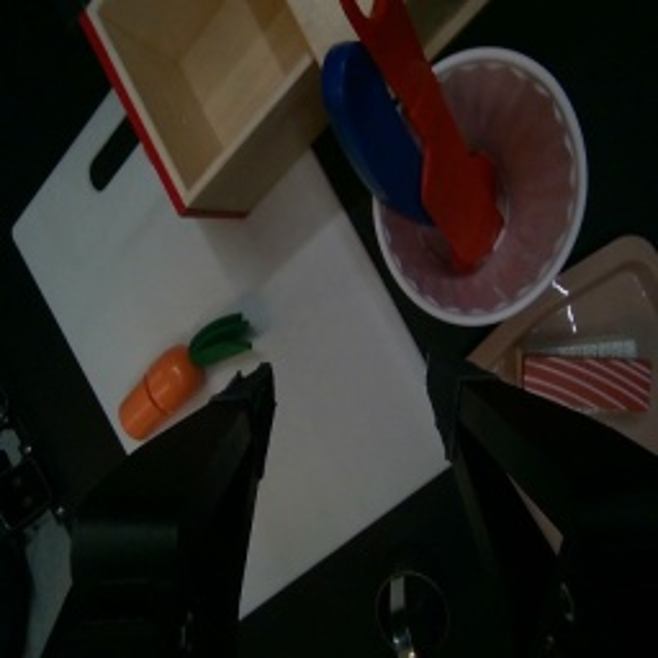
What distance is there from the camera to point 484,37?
30.2cm

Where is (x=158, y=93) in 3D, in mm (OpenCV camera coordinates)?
(-118, -122, 276)

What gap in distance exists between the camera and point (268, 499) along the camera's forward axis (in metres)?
0.372

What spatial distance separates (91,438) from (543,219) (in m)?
0.428

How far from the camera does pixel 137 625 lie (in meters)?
0.065

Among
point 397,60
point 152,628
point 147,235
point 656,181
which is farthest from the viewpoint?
point 147,235

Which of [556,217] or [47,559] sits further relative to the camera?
[47,559]

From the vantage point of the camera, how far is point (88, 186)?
0.381 metres

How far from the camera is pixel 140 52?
282 mm

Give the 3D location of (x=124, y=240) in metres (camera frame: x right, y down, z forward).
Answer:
(-0.192, -0.063, 0.378)

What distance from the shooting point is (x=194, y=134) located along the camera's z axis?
296mm

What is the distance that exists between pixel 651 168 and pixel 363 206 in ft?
0.676

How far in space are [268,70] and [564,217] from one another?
0.753ft

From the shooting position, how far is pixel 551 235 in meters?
0.214

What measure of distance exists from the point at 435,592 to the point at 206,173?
304mm

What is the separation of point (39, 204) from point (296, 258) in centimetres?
27.1

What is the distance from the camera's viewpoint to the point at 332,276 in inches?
13.17

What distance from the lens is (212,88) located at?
0.329 m

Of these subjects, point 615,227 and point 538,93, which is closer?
point 538,93

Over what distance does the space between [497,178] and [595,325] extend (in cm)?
11.3

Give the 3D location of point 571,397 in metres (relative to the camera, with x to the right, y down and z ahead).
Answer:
(0.173, 0.036, 0.284)

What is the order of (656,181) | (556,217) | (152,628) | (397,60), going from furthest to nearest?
1. (656,181)
2. (556,217)
3. (397,60)
4. (152,628)

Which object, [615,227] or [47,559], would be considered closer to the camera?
[615,227]
